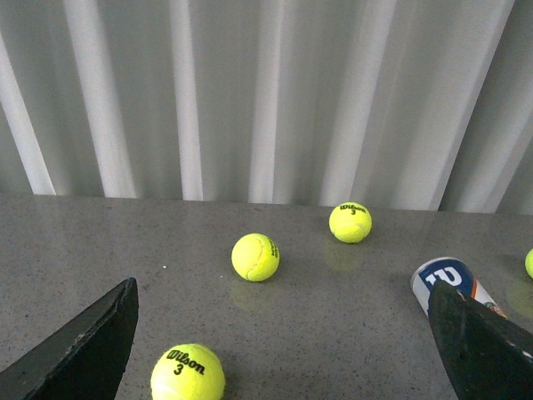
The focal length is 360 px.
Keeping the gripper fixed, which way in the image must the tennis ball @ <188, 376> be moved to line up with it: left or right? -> right
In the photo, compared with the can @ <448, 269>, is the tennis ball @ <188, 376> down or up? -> down
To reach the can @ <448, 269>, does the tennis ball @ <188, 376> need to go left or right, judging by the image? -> right
